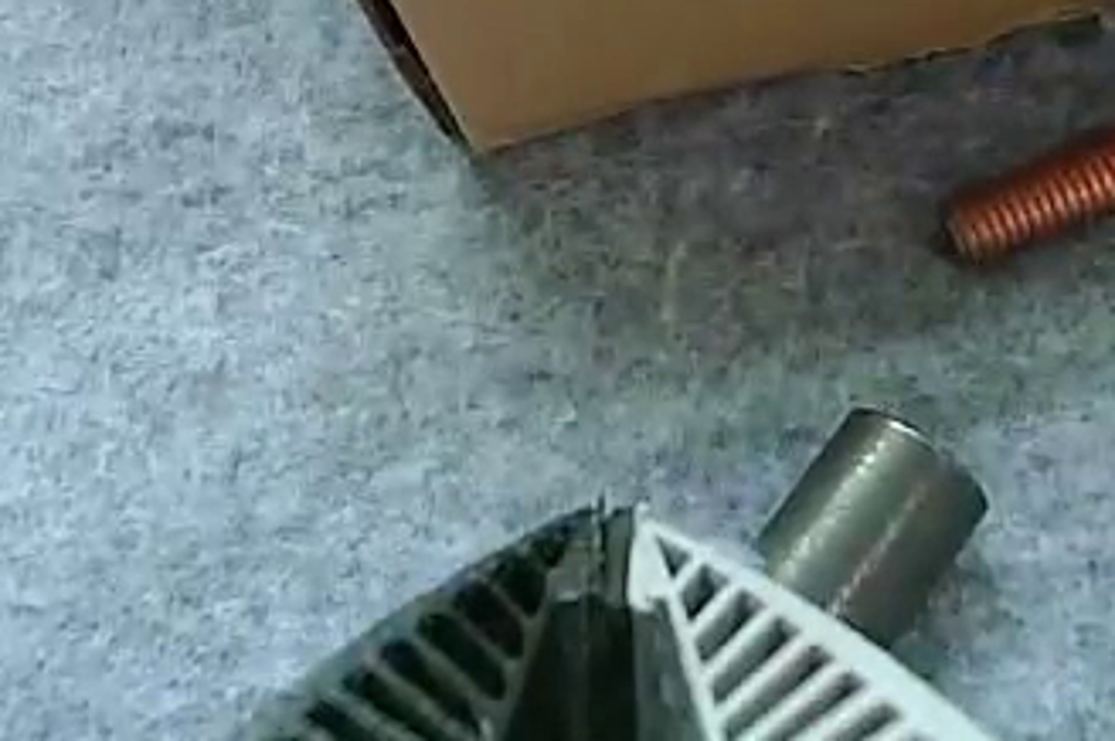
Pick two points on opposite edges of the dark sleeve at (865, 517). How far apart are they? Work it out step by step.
Physical size ≈ 1.7 cm
Edges: (803, 476), (944, 570)
Apparent size = √((944 − 803)² + (570 − 476)²) = 169 px
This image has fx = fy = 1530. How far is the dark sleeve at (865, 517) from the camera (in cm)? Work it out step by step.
Distance from the camera = focal length × physical size / apparent size = 1530 × 1.7 / 169 = 15.4 cm
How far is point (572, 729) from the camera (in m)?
0.120
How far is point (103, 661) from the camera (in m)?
0.174
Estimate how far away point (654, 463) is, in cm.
17.5
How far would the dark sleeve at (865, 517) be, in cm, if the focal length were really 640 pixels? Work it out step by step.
Distance from the camera = focal length × physical size / apparent size = 640 × 1.7 / 169 = 6.4 cm
